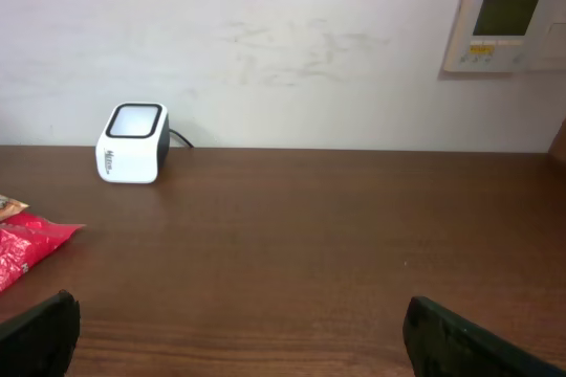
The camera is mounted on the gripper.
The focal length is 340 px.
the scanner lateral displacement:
15.7 centimeters left.
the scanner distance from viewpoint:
48.7 centimeters.
